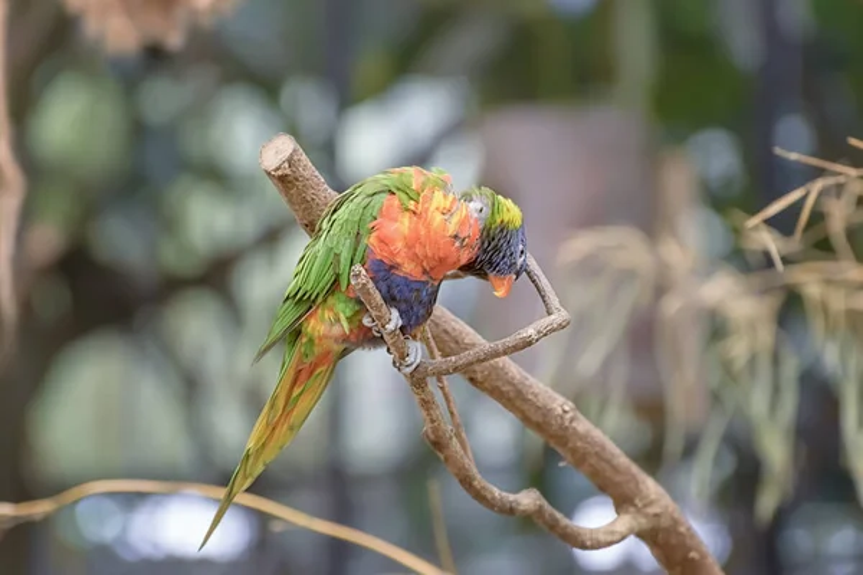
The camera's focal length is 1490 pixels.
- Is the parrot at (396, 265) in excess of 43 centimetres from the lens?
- yes
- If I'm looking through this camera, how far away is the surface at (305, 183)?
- 84.4 centimetres or so.
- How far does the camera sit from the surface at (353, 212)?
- Somewhere near 82.7 centimetres.
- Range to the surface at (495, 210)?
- It's roughly 82.9 centimetres from the lens.
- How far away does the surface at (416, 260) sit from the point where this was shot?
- It's about 83.5 centimetres away.
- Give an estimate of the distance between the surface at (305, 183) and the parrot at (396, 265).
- My estimate is 7.0 centimetres.
